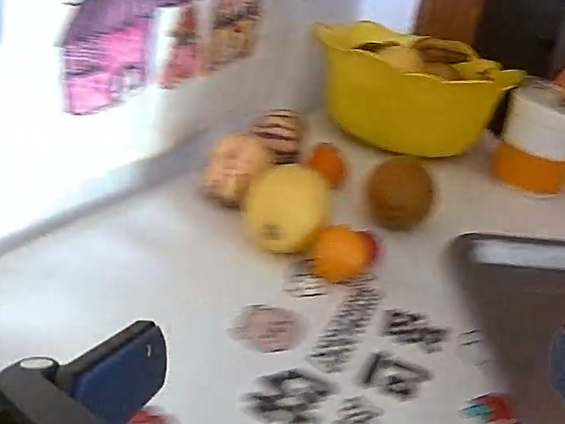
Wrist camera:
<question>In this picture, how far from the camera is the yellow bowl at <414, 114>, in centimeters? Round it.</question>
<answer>The depth is 55 centimeters.</answer>
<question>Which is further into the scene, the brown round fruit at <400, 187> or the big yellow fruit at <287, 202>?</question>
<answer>Farther: the brown round fruit</answer>
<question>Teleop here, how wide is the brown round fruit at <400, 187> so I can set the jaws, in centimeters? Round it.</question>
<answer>It measures about 5 centimeters.</answer>
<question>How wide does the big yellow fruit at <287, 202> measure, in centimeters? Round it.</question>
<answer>I'd estimate 5 centimeters.</answer>
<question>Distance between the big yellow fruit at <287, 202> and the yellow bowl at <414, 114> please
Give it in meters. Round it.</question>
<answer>About 0.22 meters.</answer>
